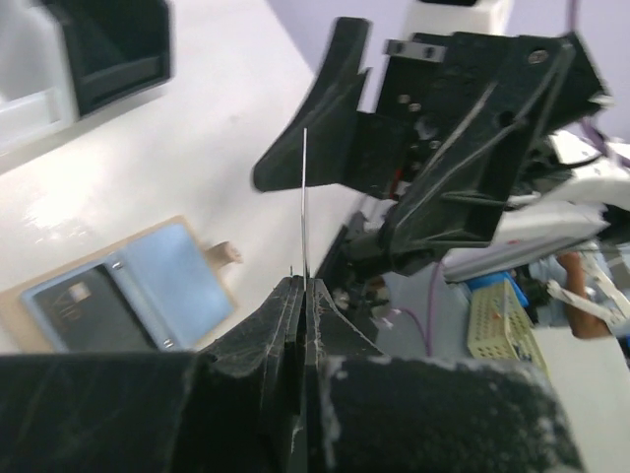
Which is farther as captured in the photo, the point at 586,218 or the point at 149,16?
the point at 586,218

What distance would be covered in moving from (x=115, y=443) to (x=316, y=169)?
0.21 m

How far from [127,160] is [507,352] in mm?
697

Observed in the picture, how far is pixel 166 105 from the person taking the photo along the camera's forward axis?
0.39 metres

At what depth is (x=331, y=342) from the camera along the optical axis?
82 millimetres

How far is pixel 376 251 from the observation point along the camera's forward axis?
498 mm

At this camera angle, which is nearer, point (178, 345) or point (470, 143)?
point (470, 143)

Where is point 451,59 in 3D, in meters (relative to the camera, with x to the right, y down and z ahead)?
(0.071, -0.097, 0.205)

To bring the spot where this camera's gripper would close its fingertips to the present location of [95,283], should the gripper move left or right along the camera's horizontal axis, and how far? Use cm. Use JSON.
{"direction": "left", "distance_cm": 15.4}

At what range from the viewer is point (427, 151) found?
0.23m

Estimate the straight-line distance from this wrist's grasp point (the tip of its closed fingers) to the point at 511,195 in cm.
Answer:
11.3

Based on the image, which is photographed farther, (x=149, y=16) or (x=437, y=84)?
(x=149, y=16)

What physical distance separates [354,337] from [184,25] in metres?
0.49

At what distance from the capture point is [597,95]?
227mm

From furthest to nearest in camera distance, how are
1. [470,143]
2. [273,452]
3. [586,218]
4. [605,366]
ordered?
1. [605,366]
2. [586,218]
3. [470,143]
4. [273,452]

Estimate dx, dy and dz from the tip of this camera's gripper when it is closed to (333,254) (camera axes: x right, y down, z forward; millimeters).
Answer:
(23, 3, 365)

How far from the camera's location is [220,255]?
1.199ft

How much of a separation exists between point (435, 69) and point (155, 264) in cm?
24.9

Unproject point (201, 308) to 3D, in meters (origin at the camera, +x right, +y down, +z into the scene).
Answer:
(-0.101, 0.059, 0.331)

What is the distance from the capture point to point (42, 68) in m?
0.25

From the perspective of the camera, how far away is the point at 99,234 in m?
0.29

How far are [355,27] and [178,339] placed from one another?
10.08 inches

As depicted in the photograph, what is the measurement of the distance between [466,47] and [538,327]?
1591 mm

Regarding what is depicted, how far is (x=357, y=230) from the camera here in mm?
584

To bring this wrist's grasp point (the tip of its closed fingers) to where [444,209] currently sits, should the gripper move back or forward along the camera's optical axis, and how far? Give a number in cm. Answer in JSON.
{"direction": "forward", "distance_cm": 3.4}

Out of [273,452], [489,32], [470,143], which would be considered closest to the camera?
[273,452]

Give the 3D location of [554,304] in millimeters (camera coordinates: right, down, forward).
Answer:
(894, 242, 1449)
